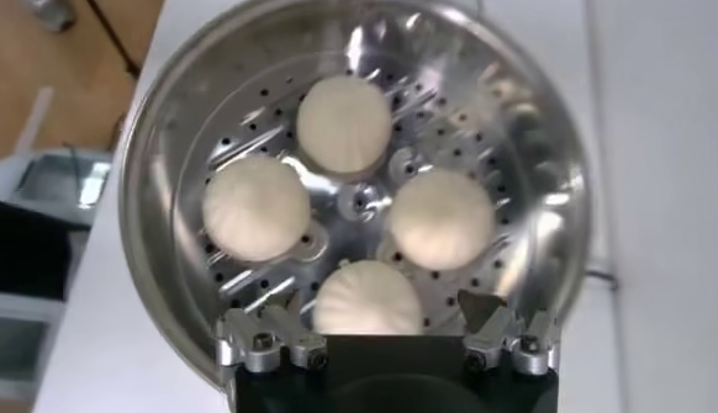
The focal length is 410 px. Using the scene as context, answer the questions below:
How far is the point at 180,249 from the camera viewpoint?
29.4 centimetres

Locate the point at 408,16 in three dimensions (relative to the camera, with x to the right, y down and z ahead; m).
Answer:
(0.039, -0.149, 0.319)

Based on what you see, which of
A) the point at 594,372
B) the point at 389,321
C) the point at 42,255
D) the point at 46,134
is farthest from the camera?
the point at 46,134

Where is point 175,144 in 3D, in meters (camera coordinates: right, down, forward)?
(-0.133, -0.045, 0.297)

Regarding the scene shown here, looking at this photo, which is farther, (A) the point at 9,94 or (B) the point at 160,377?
(A) the point at 9,94

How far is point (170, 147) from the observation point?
29.0cm

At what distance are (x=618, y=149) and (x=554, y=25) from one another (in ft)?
0.694

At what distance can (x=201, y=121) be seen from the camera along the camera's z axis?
0.323m

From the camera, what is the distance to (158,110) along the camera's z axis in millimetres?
264

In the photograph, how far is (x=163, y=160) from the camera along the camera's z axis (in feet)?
0.926

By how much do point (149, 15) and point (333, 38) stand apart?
138.6 centimetres

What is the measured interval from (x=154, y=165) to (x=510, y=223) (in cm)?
25.8

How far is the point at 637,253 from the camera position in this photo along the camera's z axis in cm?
45.5

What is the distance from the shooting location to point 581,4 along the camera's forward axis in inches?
23.42

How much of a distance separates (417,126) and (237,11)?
0.530 feet

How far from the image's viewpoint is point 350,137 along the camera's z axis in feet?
1.004

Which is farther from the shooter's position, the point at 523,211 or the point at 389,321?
the point at 523,211

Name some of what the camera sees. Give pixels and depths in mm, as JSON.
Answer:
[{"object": "bun", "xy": [368, 303], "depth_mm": 266}, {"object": "basket", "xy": [532, 158], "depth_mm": 298}]
